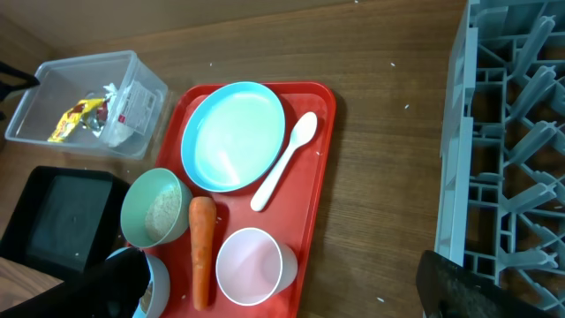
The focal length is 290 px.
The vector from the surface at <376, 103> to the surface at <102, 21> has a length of 0.671m.
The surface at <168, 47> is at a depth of 0.629m.
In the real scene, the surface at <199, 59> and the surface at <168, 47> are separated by 0.112m, point to point.
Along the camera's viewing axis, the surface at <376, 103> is 0.394m out.
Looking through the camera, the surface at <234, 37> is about 0.554m away.
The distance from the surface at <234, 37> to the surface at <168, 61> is 0.163m.
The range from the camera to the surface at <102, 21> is 0.677m.
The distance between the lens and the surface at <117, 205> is 0.495m.
